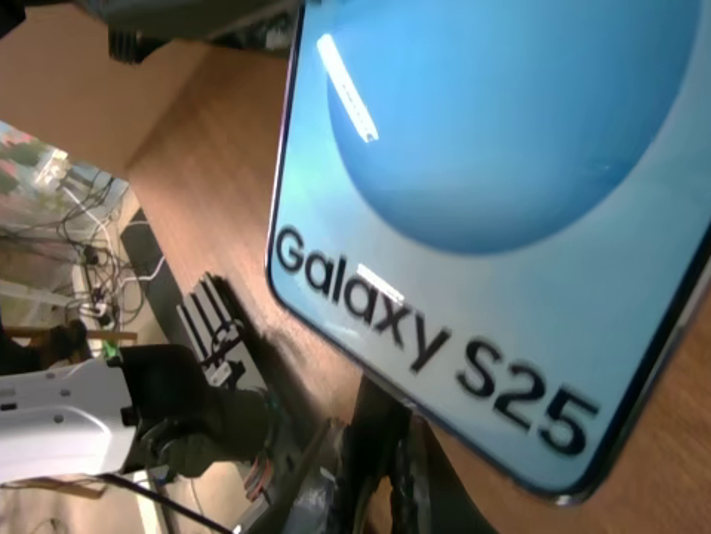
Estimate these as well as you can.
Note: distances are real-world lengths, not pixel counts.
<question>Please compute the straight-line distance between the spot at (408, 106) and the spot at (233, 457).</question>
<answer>About 15.8 inches, straight-line.</answer>
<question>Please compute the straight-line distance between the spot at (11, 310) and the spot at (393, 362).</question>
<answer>About 113.4 inches, straight-line.</answer>
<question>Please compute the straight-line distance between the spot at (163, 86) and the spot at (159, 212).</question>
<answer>About 8.8 inches, straight-line.</answer>
